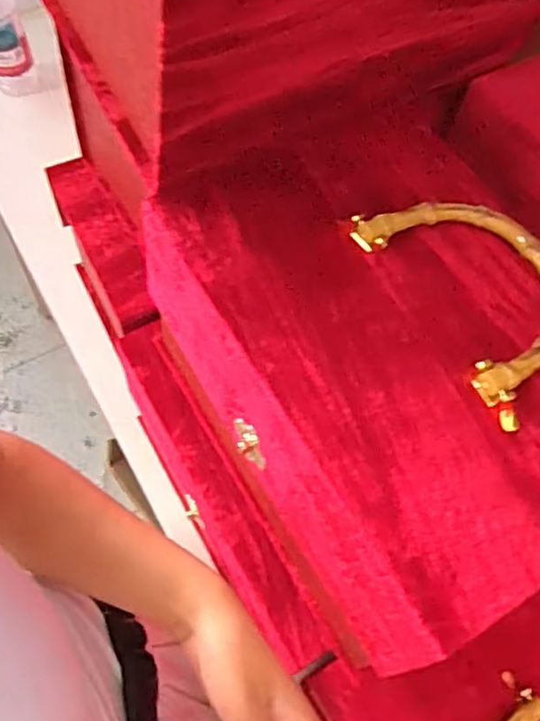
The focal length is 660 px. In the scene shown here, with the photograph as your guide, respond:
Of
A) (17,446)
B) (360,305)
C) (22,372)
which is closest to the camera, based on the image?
(360,305)

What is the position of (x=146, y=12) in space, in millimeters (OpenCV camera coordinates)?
(-61, -173, 317)

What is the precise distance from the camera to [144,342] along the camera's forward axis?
55.8 centimetres

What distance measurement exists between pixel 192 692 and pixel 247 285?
32.9 cm

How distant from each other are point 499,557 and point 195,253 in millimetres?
233

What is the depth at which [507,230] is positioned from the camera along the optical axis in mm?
412

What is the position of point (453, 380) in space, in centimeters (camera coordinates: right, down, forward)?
(10.1, 1.1, 36.5)

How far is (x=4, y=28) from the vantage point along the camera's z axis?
2.802 ft

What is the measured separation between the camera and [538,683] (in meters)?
0.463

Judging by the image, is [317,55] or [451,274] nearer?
[317,55]

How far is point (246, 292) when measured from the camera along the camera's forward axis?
1.257 feet

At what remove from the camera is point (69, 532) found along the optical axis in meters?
0.410

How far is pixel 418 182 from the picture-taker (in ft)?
1.631

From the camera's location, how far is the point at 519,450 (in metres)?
0.348

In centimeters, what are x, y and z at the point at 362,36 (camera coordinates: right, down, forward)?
(5.3, -18.8, 37.3)

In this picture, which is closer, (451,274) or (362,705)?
(451,274)

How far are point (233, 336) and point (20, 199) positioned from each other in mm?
740

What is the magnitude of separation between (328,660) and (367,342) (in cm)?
22.9

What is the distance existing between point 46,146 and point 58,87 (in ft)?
0.277

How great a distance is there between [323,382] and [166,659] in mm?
268

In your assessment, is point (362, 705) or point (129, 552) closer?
point (129, 552)

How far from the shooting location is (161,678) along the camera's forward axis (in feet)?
1.548

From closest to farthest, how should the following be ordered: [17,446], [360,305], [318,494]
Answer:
[318,494] < [360,305] < [17,446]
